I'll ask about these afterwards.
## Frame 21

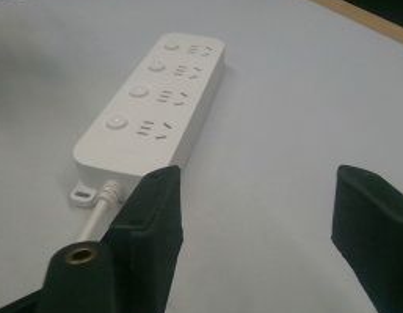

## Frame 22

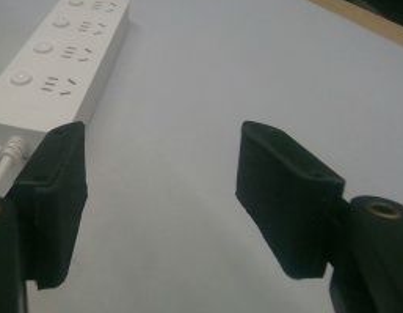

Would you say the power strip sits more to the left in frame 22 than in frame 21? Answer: Yes.
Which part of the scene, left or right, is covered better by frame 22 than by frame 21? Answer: Right.
